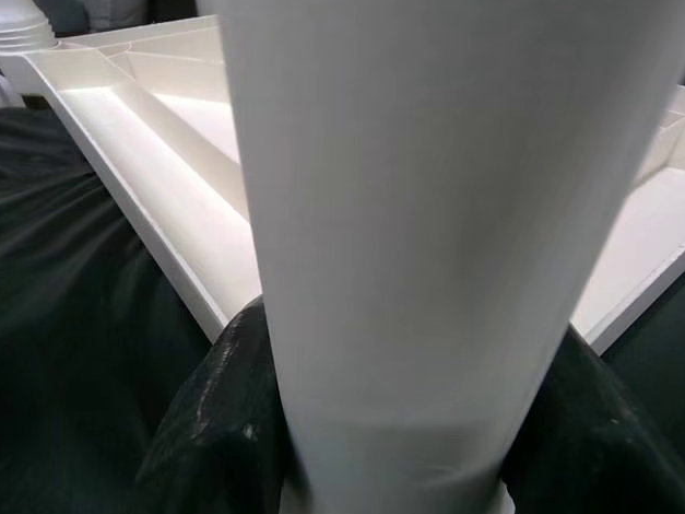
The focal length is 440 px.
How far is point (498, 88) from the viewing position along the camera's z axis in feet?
0.130

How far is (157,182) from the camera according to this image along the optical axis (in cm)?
25.7

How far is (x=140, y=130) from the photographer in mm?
305

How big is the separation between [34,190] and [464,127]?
289 mm

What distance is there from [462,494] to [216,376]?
0.038 metres

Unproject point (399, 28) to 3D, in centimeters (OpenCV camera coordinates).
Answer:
(0.5, -2.0, 3.8)

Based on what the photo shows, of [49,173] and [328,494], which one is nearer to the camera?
[328,494]

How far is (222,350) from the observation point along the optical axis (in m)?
0.066

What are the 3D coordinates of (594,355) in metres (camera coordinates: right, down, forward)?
(0.037, 0.014, 0.064)

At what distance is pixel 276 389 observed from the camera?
0.061 meters

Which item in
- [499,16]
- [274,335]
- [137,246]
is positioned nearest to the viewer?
[499,16]

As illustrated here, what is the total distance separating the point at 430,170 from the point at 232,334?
0.042 meters

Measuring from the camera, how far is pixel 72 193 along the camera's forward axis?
25.7cm

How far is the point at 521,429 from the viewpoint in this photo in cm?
6.0

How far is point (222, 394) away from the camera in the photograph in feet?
0.191

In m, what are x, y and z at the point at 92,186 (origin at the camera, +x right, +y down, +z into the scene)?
(-0.150, -0.042, 0.264)

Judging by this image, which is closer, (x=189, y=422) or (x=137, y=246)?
(x=189, y=422)

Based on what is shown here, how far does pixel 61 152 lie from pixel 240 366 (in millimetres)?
305

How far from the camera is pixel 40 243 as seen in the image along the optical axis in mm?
214

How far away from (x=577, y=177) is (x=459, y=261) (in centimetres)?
1.5

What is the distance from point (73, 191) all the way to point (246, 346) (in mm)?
246

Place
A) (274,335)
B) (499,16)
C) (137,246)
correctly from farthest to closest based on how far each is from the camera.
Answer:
(137,246), (274,335), (499,16)

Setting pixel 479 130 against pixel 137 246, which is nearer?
pixel 479 130
